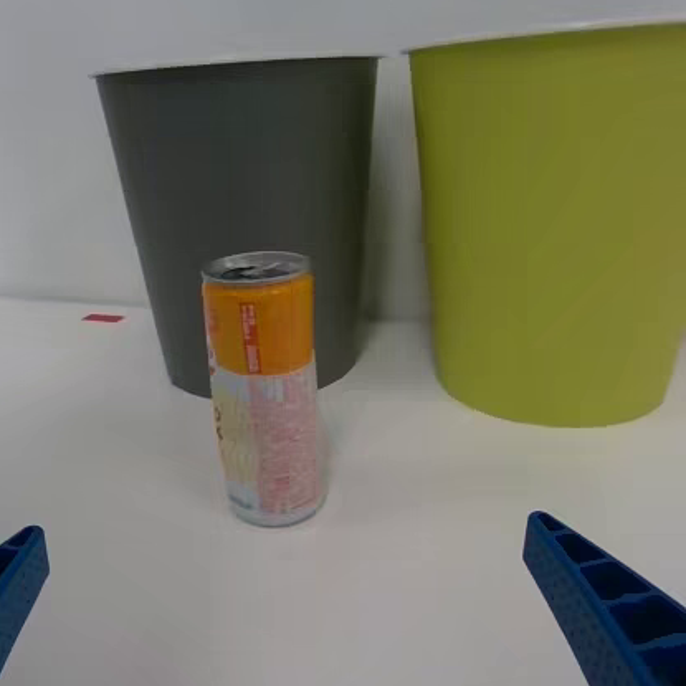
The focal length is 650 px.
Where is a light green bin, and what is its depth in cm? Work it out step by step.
Location: (554, 207)
Edge pixels: (547, 35), (579, 425)
Size in the image = sqrt((579 - 547)**2 + (425 - 35)**2) = 391 px
Actual size ~ 22.9 cm
Depth = focal length * actual size / size in the image = 650 * 22.9 / 391 = 38.1 cm
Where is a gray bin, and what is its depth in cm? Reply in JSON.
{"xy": [194, 167], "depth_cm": 40.3}
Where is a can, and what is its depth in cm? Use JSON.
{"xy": [260, 324], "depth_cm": 29.0}
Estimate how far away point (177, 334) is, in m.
0.477
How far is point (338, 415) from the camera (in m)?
0.447
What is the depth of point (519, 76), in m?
0.334
